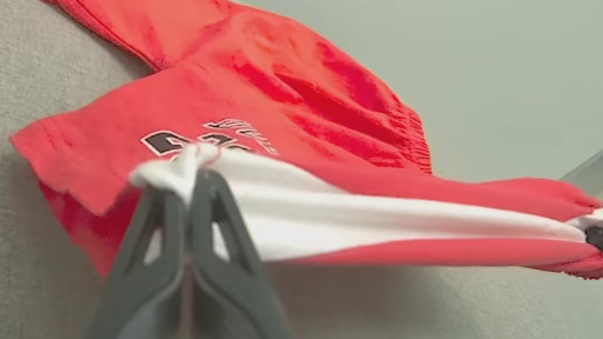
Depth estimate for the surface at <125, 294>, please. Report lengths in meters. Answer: I'd say 0.073 meters.
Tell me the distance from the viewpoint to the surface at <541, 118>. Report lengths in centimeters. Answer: The camera is 136.2 centimeters from the surface at <541, 118>.
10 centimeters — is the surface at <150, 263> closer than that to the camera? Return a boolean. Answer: True
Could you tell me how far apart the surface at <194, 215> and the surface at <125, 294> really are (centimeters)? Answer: roughly 2.0 centimeters
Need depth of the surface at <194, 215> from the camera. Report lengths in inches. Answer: Maybe 3.6 inches.
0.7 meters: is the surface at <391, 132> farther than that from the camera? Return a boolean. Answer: False
